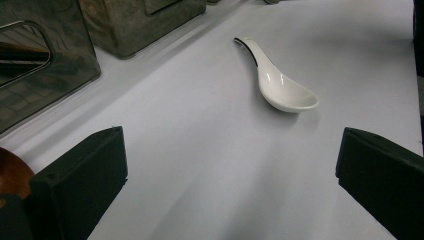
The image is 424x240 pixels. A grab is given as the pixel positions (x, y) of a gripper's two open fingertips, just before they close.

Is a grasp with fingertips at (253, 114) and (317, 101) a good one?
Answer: Yes

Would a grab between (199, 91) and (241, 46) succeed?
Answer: No

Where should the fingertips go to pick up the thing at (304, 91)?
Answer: [[243, 114], [279, 62]]

